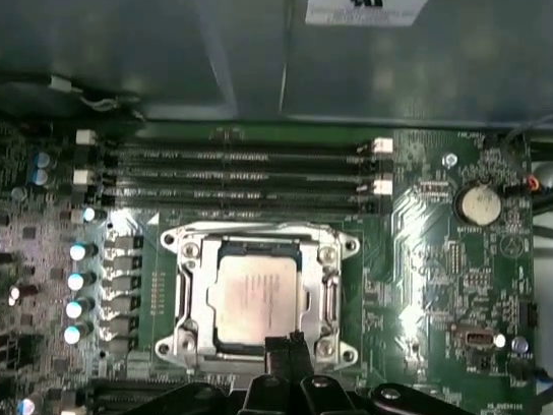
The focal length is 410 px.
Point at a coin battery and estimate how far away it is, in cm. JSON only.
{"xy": [478, 205], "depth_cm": 20.5}
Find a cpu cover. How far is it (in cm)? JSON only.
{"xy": [186, 289], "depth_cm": 20.3}
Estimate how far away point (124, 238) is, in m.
0.204
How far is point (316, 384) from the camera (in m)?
0.111
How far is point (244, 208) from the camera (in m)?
0.210
